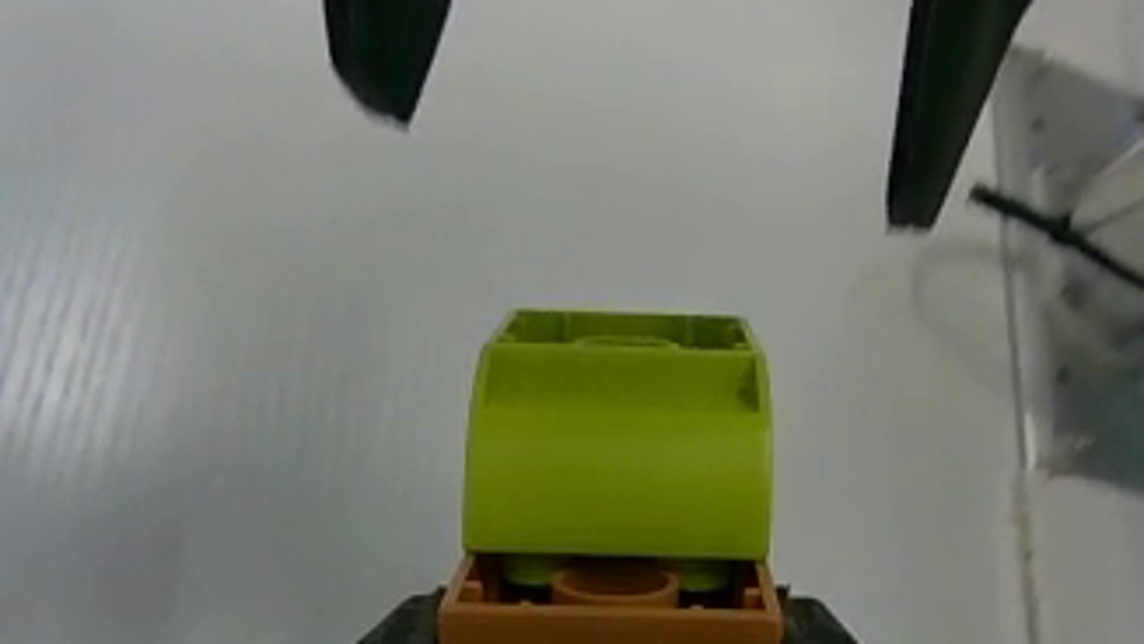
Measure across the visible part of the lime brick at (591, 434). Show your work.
True size ≈ 3.2 cm
Opposite edges: (469, 430), (770, 441)
Size in the image = √((770 − 469)² + (441 − 430)²) = 301 px
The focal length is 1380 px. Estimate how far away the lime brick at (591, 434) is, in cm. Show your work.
Depth = focal length × true size ÷ size in the image = 1380 × 3.2 ÷ 301 = 14.7 cm
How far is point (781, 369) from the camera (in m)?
0.477
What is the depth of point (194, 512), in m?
0.364
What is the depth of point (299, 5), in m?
0.437
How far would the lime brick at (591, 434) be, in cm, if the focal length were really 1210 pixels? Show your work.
Depth = focal length × true size ÷ size in the image = 1210 × 3.2 ÷ 301 = 12.9 cm
